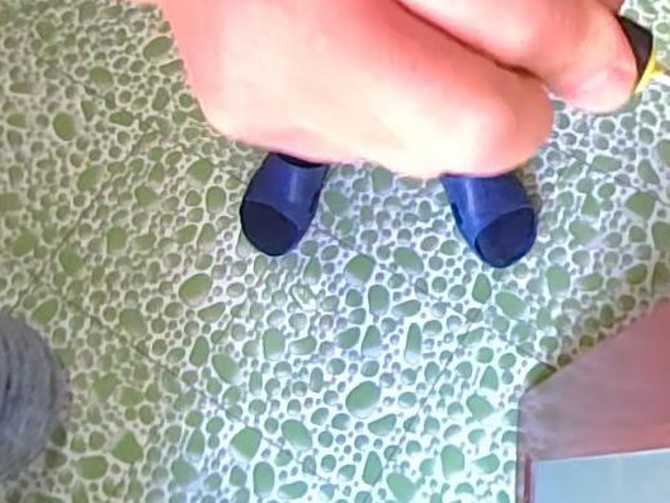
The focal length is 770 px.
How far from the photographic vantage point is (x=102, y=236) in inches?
45.08

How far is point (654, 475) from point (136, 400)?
2.450ft

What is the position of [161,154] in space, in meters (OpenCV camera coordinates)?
(-0.266, -0.150, 1.176)

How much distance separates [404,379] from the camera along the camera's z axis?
107.2 cm

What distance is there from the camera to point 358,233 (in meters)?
1.139

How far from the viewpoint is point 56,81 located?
120.3 centimetres

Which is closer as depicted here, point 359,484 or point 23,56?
point 359,484

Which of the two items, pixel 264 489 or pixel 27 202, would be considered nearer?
pixel 264 489

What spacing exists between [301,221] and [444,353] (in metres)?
0.280

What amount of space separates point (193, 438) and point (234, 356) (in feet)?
0.404

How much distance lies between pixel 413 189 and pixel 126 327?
46.3 cm

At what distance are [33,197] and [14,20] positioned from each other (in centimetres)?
30.4

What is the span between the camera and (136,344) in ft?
3.600

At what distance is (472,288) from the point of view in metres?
1.108

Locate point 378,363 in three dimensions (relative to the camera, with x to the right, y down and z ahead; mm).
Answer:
(61, 156, 1082)

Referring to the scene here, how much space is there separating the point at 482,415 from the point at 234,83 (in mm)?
933

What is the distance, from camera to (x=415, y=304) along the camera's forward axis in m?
1.106

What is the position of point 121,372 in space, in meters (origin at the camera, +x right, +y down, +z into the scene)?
(-0.299, 0.169, 1.082)

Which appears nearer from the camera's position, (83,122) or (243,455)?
(243,455)

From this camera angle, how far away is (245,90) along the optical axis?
0.183 metres

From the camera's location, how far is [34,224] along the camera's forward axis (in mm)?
1145
